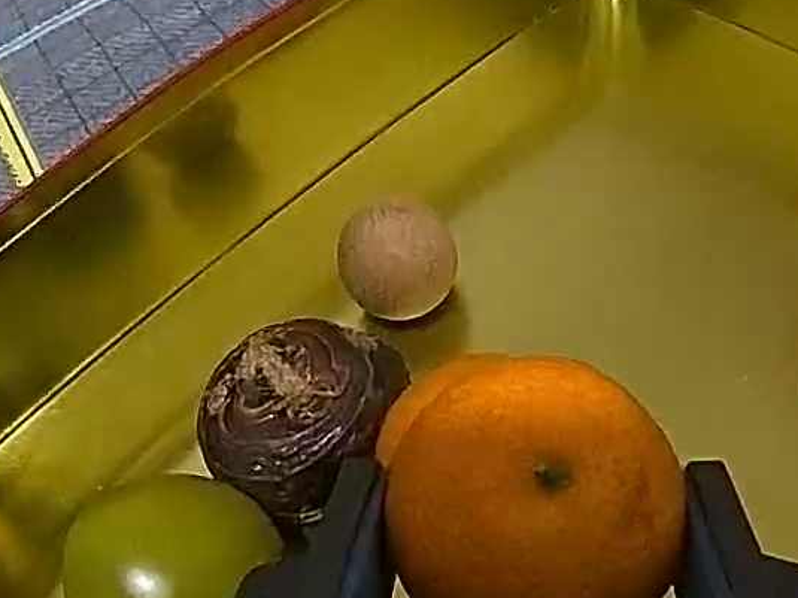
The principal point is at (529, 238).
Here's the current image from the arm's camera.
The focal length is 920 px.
[request] Output the position of the small tan ball relative to the camera: x, y, z in centimeters, axes x right, y down, z forward.
[reply] (-2.5, 0.1, 17.6)
